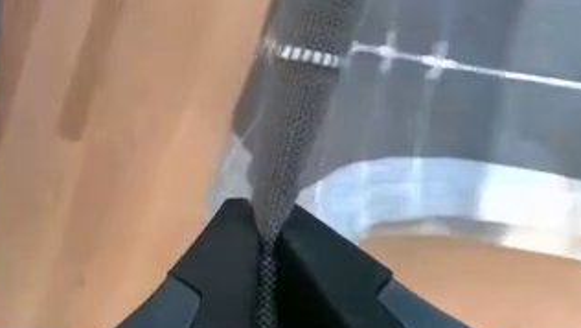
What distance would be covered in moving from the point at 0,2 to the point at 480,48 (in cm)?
21.8

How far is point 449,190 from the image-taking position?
0.751 feet

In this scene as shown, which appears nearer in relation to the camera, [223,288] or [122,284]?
[223,288]

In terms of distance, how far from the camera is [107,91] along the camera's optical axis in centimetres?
26.4

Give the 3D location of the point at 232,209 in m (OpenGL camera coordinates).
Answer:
(-0.010, -0.008, -0.100)

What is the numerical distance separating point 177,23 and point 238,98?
43mm

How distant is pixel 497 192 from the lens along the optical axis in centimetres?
23.0

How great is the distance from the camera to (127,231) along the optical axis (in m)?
0.270

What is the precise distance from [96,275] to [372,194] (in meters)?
0.140

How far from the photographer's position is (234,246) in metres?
0.084

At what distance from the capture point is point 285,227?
0.093 meters

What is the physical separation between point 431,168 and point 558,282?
60 mm

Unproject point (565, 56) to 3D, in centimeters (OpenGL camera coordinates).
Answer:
(9.3, 3.7, -22.1)

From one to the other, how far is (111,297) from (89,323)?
0.019 m

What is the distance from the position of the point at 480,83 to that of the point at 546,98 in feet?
0.073

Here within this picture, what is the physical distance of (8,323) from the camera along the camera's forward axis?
11.52 inches

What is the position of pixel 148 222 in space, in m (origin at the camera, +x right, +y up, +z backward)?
(-0.066, -0.027, -0.267)

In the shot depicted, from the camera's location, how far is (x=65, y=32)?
0.265 meters

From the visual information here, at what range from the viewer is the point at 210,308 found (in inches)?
2.62

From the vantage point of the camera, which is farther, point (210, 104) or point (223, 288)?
point (210, 104)

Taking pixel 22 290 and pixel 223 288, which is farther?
pixel 22 290

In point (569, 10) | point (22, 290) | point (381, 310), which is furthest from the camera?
point (22, 290)

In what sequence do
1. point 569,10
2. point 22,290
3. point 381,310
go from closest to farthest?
point 381,310
point 569,10
point 22,290
